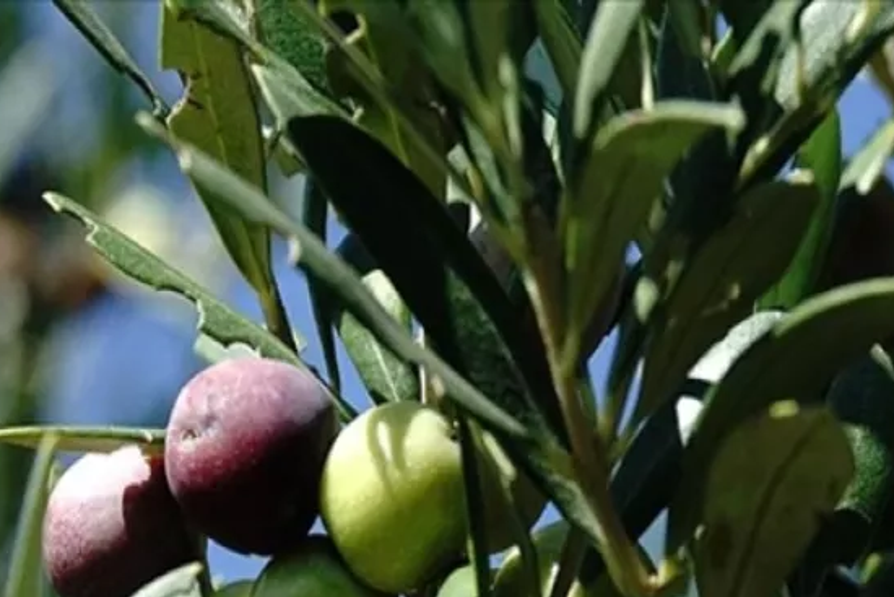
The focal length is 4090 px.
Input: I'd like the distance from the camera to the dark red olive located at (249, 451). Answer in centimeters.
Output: Roughly 39.9 cm.
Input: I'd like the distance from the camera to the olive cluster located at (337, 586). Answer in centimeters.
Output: Roughly 40.1 cm.
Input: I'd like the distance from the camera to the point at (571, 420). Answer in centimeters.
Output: Roughly 35.9 cm.
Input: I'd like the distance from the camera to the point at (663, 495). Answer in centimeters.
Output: Roughly 37.4 cm.
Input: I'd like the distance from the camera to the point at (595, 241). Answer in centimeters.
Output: Roughly 35.0 cm.
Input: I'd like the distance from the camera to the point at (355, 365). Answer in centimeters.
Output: Roughly 42.4 cm.
